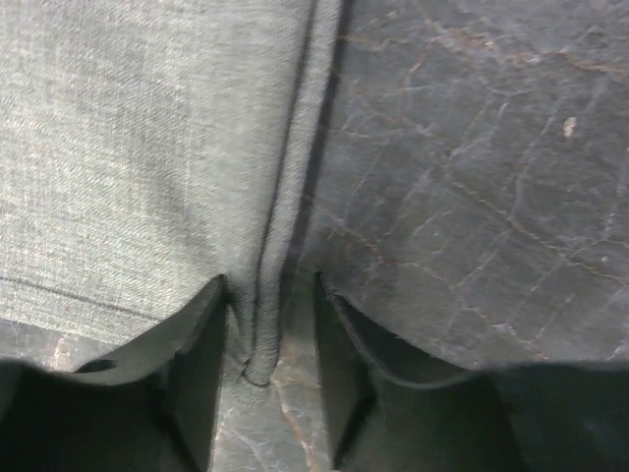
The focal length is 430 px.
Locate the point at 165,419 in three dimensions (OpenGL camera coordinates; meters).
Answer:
(-0.023, -0.028, -0.063)

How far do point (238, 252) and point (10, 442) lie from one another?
117mm

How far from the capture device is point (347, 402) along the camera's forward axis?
0.272 feet

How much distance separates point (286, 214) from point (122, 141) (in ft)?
0.21

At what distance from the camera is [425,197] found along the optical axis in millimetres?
146

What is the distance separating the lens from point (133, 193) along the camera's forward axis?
0.15 meters

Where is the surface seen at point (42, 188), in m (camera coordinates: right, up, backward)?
(-0.103, 0.018, -0.151)

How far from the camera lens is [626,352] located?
0.15 meters

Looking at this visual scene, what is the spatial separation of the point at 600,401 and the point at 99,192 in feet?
0.51

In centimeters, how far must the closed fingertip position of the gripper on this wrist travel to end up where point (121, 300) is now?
6.1

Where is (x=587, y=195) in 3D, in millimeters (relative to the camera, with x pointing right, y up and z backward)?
(87, 13, -144)

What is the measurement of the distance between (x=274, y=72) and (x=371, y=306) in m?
0.09

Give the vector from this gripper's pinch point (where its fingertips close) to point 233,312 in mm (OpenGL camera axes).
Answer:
(-15, -11, -7)

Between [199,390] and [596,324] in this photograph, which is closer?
[199,390]

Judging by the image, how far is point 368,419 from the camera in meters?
0.07

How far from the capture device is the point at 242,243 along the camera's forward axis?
146mm

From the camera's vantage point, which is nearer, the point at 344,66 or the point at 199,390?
the point at 199,390

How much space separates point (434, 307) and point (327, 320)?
57 millimetres

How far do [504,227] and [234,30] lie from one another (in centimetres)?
10.9

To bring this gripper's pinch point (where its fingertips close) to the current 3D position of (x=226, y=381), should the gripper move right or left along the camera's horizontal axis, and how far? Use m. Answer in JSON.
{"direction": "left", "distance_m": 0.019}

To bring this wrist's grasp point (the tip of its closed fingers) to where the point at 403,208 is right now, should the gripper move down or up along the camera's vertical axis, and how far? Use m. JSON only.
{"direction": "up", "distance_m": 0.026}

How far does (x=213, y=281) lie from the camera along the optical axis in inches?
5.28

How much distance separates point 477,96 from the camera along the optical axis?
0.456 ft

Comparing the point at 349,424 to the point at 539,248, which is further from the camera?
the point at 539,248

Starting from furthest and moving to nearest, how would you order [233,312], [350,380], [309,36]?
[233,312] > [309,36] > [350,380]

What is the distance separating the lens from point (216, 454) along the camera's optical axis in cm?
17.1

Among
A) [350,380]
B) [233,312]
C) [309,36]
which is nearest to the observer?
[350,380]
